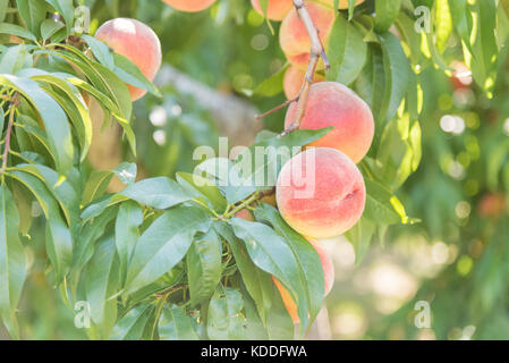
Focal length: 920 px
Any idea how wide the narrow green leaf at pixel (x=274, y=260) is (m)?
roughly 0.027 meters

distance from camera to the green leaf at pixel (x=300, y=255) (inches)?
roughly 29.3 inches

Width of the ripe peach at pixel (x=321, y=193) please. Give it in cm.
roughly 7.6 centimeters

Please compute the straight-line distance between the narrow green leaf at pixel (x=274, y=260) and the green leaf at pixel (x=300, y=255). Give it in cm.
roughly 3.6 centimeters

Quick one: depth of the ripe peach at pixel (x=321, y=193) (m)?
roughly 0.787 meters

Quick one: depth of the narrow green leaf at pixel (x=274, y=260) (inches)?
roughly 28.1 inches

